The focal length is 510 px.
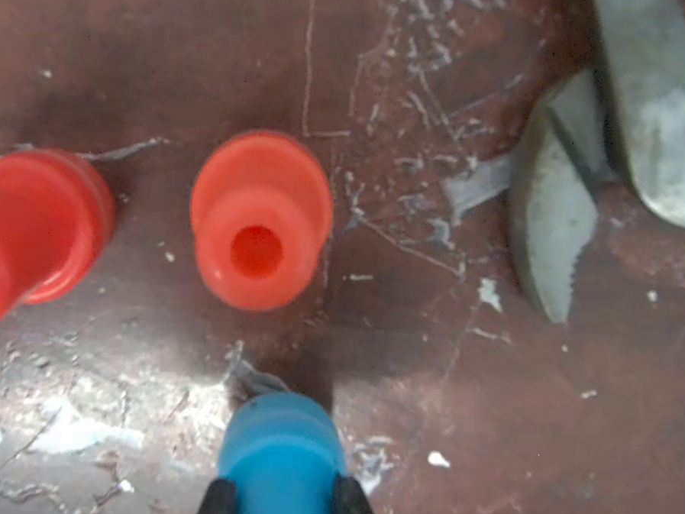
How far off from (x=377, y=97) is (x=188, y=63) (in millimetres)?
39

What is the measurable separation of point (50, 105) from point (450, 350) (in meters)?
0.100

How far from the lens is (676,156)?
4.11 inches

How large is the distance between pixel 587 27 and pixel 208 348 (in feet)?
0.320

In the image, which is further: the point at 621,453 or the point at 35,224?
the point at 621,453

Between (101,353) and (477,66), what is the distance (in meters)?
0.100

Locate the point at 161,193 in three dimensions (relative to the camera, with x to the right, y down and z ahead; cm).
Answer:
(-3.8, -1.3, 10.4)

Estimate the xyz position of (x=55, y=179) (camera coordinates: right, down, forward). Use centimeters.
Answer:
(-5.1, -1.3, 8.5)

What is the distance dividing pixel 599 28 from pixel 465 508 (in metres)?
0.105

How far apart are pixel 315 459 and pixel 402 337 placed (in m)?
0.034

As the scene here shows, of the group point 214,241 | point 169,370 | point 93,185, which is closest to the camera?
point 214,241

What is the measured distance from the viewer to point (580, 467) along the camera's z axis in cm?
13.7

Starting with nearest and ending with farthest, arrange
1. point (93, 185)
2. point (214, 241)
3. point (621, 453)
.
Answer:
point (214, 241) → point (93, 185) → point (621, 453)

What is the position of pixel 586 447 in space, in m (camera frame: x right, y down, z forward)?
(0.057, 0.042, 0.136)

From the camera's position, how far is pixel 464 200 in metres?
0.114

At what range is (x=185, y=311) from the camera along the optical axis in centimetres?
11.2

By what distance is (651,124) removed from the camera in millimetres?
102

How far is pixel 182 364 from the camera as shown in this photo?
0.380ft

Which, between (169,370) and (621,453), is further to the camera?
(621,453)

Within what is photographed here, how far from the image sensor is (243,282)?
0.073m

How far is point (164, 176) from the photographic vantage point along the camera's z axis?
0.338ft

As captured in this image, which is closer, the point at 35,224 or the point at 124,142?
the point at 35,224

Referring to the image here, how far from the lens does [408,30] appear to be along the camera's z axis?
10.2 centimetres
